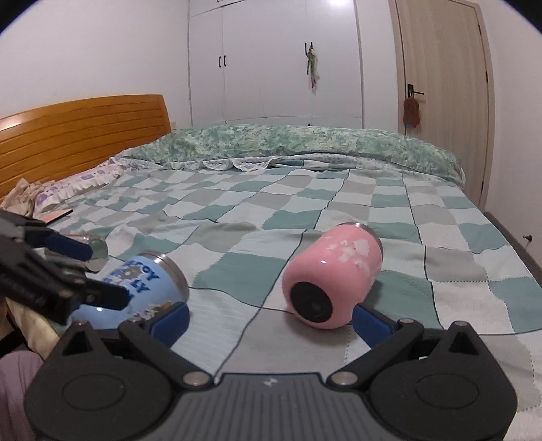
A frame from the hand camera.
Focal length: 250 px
Prompt: So how far away from us is the blue cup at x=142, y=292 in this picture? Use meters. Digits only.
Response: 0.20

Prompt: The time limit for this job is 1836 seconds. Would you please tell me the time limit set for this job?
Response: The time limit for this job is 1836 seconds.

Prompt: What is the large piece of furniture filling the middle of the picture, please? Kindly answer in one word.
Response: Bed

Prompt: Report the depth difference of point x=220, y=109 with respect to the wooden headboard at x=81, y=132. Use meters. Digits only.
Response: 0.99

Prompt: Out of the pink cup at x=334, y=282 and the white wardrobe at x=274, y=61, which is closer in?
Response: pink cup

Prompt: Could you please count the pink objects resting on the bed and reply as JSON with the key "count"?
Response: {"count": 1}

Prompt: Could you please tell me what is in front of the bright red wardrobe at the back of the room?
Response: The wardrobe at the back is white rather than red, and a bed is in front of it.

